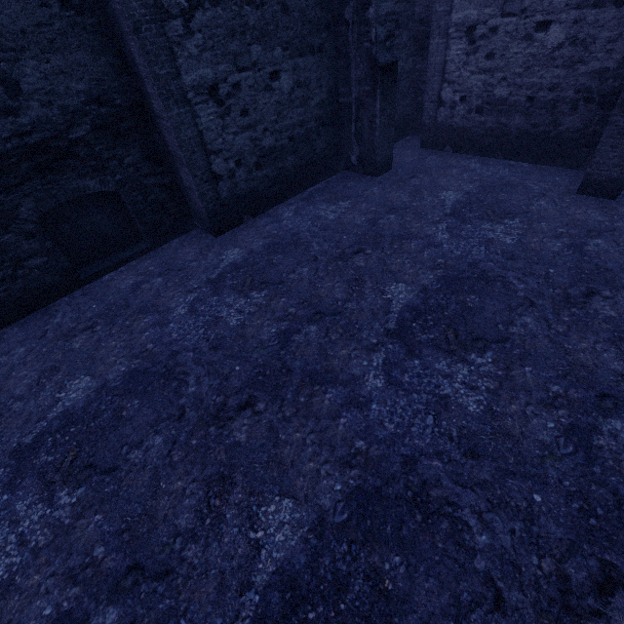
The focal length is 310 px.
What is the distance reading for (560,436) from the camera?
2961mm

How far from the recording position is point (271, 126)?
21.2ft

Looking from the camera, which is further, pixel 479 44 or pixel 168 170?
pixel 479 44

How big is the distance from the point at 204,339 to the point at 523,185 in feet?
22.9

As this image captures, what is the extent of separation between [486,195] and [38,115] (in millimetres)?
7862

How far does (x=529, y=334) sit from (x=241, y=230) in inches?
219

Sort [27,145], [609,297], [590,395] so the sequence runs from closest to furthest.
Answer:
[590,395]
[609,297]
[27,145]

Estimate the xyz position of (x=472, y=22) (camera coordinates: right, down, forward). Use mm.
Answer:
(3372, -6077, 6559)

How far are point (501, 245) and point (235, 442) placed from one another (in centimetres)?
503

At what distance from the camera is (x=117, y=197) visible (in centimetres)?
612

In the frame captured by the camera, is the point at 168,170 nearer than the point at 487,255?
No

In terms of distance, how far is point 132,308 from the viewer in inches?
210

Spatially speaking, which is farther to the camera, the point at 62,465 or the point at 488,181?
the point at 488,181

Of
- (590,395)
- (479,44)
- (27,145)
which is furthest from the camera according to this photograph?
(479,44)

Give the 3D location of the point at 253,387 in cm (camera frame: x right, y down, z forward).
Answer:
(-71, 93, 383)

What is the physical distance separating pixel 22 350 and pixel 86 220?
2.57 m

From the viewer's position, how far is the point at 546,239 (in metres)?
5.12

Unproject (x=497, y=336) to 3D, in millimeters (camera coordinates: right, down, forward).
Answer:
(2306, 309, 3873)

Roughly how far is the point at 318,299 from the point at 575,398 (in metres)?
3.25

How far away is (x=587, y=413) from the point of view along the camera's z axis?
307 cm

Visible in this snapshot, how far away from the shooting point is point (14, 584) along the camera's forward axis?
8.91 ft

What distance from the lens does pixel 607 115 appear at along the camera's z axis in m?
5.89

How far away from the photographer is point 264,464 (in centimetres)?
315
